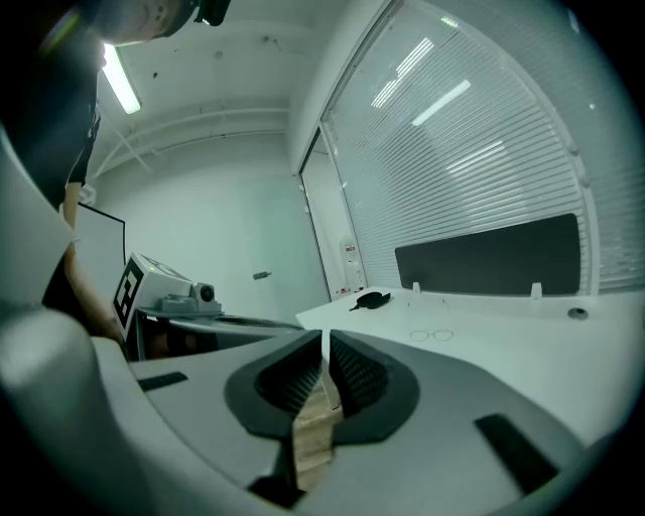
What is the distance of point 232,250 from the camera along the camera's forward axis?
154.9 centimetres

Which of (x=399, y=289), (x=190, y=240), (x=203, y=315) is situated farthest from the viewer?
(x=190, y=240)

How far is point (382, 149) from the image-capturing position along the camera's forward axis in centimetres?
75.2

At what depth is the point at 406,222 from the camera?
2.415 ft

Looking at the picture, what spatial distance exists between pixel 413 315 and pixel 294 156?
2206mm

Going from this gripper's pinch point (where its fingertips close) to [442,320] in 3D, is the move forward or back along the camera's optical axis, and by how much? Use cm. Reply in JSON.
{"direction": "forward", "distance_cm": 29.2}

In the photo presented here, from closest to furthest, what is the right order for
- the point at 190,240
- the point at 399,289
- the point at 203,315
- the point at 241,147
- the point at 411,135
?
the point at 203,315 < the point at 411,135 < the point at 399,289 < the point at 190,240 < the point at 241,147

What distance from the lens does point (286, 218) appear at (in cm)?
181.2

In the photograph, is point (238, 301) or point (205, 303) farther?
point (238, 301)

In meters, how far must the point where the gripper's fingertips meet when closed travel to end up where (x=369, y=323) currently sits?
0.525

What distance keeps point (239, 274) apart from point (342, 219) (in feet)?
4.940

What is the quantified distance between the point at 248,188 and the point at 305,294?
4.879ft

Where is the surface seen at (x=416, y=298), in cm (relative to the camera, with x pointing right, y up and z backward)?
(43.6, -20.3, -63.1)

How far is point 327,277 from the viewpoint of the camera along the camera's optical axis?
6.109 feet

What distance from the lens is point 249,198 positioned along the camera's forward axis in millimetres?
1692

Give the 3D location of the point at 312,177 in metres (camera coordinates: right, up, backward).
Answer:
(-0.147, 1.101, -2.019)

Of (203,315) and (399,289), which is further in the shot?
(399,289)

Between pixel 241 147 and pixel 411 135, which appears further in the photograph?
pixel 241 147

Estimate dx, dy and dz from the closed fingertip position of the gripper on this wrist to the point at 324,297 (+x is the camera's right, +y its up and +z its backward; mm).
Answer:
(16, -464, -1704)

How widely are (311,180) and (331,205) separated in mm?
439

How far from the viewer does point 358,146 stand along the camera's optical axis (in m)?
0.912

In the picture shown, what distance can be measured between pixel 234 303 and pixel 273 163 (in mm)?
1862

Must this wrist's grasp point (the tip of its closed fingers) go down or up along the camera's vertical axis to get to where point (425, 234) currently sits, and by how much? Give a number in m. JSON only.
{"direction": "up", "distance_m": 0.155}

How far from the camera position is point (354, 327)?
549 mm

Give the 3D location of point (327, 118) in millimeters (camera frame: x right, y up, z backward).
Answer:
(35, 1285, -1142)

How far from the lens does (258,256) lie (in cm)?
163.9

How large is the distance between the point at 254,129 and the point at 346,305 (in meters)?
2.648
